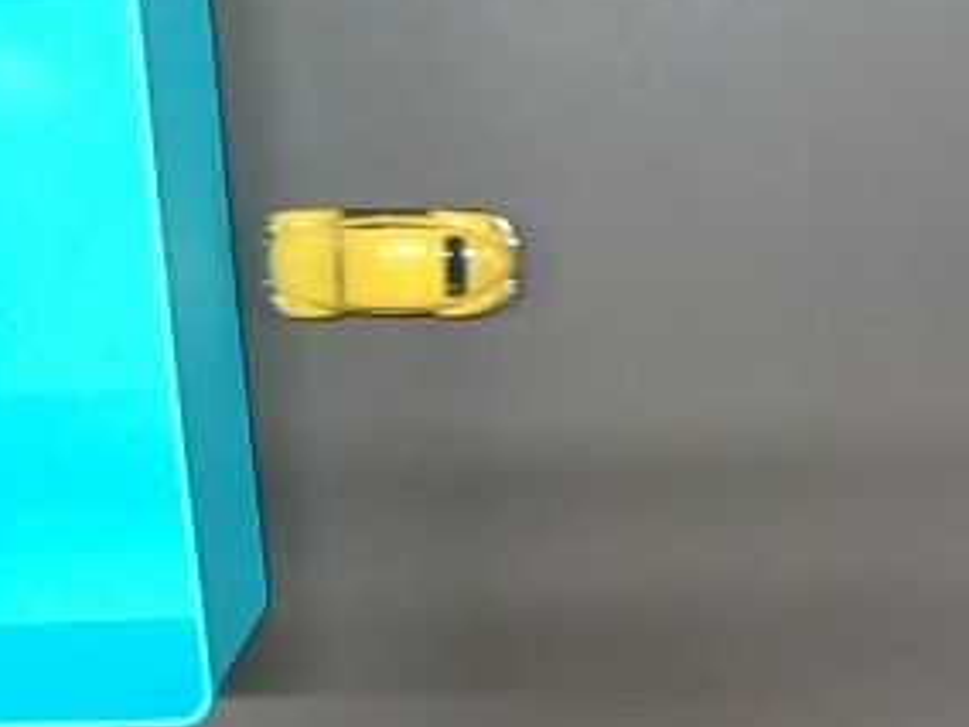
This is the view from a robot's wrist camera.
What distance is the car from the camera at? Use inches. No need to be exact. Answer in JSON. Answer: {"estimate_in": 22}
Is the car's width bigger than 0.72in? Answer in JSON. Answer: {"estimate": true}
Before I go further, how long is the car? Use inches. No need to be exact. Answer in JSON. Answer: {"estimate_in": 4}
